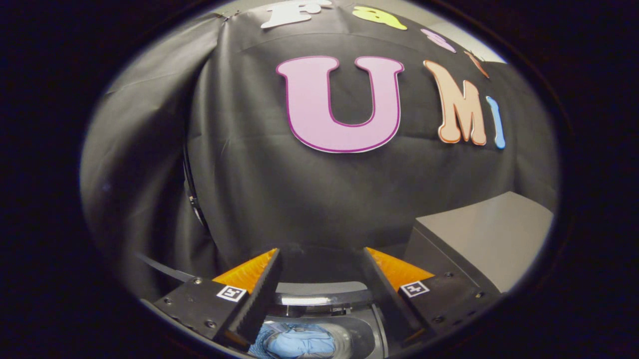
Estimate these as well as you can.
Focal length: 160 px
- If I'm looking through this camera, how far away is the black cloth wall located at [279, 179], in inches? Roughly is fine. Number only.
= 15
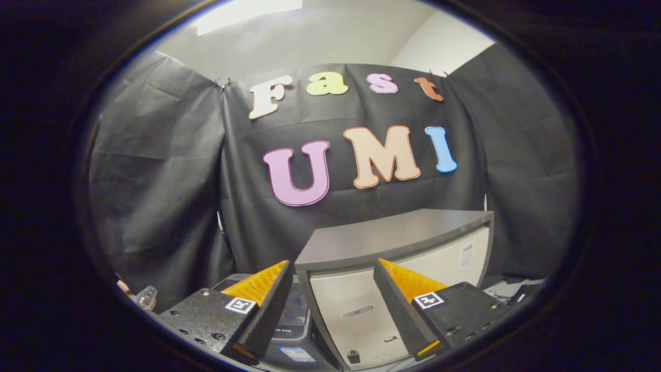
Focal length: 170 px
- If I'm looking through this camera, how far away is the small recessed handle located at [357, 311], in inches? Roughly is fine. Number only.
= 8
